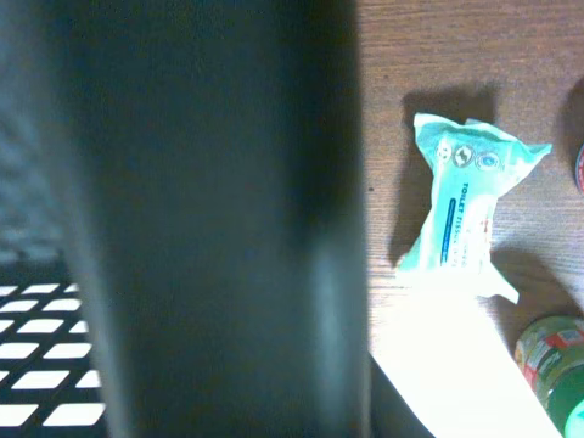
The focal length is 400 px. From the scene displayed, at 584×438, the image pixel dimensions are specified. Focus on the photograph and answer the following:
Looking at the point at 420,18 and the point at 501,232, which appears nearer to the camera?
the point at 420,18

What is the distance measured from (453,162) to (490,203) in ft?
0.114

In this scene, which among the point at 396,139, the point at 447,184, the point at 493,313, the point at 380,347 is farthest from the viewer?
the point at 380,347

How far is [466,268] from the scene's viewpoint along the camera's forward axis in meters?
0.257

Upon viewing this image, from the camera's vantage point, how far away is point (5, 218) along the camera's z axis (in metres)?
0.324

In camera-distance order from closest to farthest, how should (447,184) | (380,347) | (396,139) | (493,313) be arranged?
(447,184)
(396,139)
(493,313)
(380,347)

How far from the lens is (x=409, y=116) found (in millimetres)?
279

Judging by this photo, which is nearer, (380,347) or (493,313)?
(493,313)

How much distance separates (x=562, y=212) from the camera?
282mm

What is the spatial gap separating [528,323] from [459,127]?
17.3cm

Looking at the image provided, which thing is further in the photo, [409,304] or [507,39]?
[409,304]

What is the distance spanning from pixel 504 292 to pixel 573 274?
0.268ft

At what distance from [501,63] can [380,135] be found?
0.092 meters

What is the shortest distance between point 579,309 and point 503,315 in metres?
0.057

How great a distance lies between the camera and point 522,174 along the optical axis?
0.774ft

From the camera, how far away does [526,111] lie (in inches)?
10.51

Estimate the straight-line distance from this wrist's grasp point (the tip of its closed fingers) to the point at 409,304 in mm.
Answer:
245

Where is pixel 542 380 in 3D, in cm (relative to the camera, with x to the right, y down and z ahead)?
(17.5, 11.3, 27.0)

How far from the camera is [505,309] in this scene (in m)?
0.308

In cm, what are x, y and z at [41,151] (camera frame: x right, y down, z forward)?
(-19.2, -5.2, 30.5)

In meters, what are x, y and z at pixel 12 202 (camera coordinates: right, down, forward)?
(-0.225, -0.013, 0.320)

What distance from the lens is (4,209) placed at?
0.322m

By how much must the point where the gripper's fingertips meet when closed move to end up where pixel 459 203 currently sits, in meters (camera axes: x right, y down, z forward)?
(0.105, -0.044, 0.154)

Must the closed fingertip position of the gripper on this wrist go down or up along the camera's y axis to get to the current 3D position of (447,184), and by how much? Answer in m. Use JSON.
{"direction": "up", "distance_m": 0.057}

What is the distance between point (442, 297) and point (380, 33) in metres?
0.204

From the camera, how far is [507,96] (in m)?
0.266

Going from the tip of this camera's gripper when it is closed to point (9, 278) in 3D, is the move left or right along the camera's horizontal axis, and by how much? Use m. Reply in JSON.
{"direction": "left", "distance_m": 0.241}
